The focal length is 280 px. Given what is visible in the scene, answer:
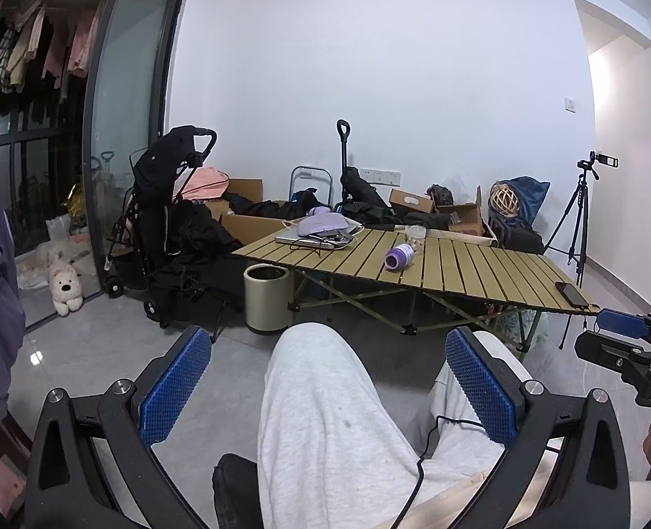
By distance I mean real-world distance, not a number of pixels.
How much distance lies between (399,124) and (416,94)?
226 millimetres

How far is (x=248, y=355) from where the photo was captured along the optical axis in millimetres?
1189

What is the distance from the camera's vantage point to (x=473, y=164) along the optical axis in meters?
1.397

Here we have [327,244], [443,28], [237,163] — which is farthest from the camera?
[237,163]

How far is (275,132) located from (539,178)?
1756 mm

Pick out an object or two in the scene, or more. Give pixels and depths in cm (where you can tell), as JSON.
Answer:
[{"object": "round bin", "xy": [268, 292], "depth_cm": 116.9}, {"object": "tripod", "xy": [584, 202]}, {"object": "plush dog", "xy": [68, 283]}, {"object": "black stroller", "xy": [166, 212], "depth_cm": 108.9}, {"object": "small clear glass", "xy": [416, 236]}, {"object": "slatted folding table", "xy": [479, 271], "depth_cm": 77.1}]

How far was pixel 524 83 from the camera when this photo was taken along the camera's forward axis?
1.107m

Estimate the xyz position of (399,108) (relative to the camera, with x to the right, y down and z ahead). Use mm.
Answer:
(449, -928, 1441)

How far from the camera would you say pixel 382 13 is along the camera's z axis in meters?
1.210

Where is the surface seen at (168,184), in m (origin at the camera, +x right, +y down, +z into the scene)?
(-0.659, -0.325, 1.001)

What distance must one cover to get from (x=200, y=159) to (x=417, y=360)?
4.412ft

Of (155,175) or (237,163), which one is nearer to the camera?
(155,175)

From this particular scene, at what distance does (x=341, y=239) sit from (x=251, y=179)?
1.285 metres

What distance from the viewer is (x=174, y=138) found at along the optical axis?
96.9cm

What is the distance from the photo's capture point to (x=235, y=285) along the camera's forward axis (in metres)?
1.210

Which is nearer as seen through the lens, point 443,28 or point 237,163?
point 443,28

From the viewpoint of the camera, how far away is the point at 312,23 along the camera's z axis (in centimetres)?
134.9

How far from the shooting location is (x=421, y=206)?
123.9 cm
